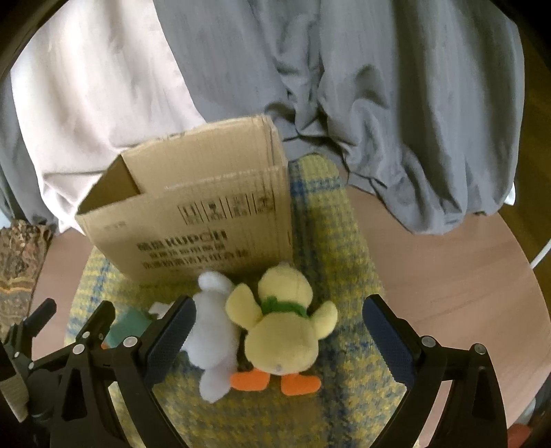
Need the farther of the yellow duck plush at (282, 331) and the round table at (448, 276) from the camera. Probably the round table.
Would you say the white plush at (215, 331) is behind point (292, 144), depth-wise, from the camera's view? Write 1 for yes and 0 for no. 0
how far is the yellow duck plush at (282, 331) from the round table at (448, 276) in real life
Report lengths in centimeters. I get 26.2 centimeters.
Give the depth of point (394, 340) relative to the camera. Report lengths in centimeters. About 7.0 centimeters.
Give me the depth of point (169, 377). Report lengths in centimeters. Close to 18.2 centimeters.
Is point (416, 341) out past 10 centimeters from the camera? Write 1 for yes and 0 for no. 0
